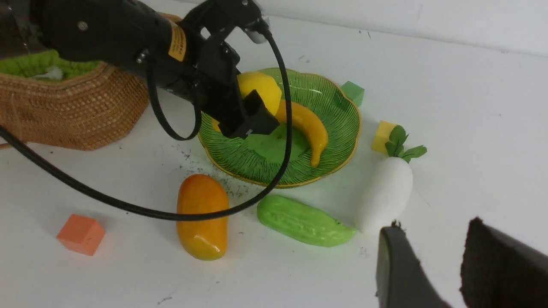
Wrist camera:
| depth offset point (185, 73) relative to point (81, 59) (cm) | 6 |
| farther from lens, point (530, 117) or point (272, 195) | point (530, 117) |
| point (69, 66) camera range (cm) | 66 |
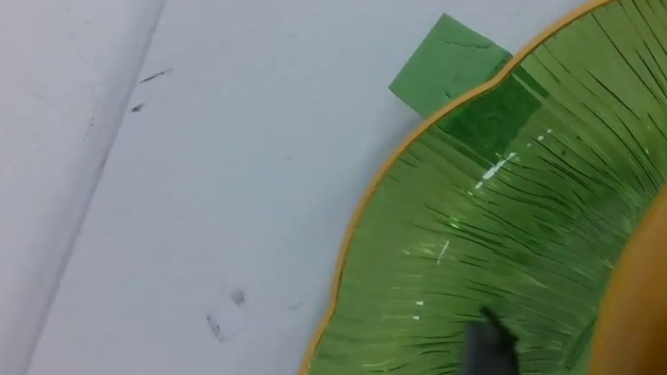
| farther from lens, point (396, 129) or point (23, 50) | point (23, 50) |
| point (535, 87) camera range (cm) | 25 |
